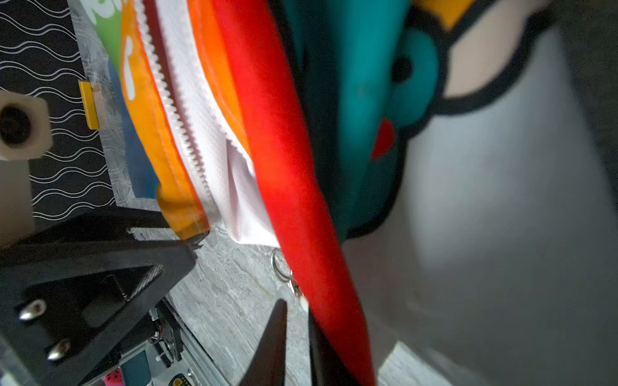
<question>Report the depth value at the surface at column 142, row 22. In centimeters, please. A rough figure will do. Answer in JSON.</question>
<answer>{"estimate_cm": 9}</answer>
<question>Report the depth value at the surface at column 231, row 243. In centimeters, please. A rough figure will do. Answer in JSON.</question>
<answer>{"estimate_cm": 18}</answer>
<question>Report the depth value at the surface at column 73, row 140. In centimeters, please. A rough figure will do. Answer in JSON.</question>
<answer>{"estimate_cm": 51}</answer>
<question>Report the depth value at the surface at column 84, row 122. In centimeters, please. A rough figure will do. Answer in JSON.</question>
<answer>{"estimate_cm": 52}</answer>
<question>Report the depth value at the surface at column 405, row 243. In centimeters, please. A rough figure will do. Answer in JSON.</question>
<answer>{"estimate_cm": 8}</answer>
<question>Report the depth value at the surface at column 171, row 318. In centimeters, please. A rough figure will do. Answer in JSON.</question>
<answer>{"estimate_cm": 36}</answer>
